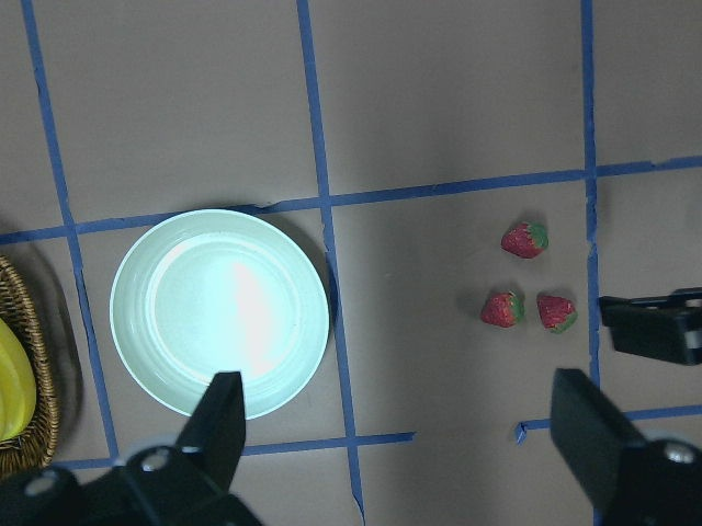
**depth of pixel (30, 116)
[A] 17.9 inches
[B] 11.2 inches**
A

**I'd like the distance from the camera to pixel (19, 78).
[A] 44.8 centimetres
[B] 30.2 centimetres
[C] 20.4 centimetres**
A

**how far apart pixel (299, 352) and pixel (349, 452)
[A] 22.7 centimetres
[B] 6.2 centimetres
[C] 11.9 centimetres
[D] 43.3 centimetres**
C

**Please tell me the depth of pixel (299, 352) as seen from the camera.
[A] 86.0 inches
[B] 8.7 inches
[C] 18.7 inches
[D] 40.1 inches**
C

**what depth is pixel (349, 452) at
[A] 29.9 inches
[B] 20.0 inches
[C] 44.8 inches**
B

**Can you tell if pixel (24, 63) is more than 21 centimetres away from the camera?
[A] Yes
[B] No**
A

